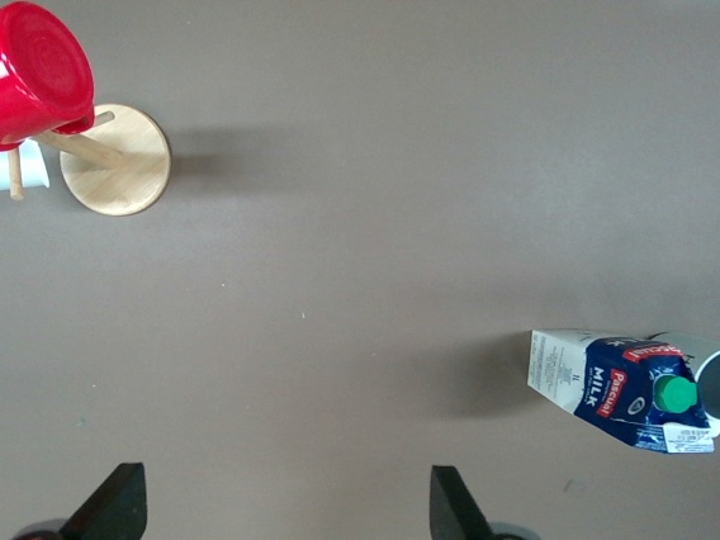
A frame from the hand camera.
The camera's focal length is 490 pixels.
Figure out whether the milk near column 620, row 391 lies left or right of the hand. I'm going with right.
Along the gripper's forward direction, how far do the fingertips have left to the milk near column 620, row 391? (in cm) About 27.4 cm, forward only.
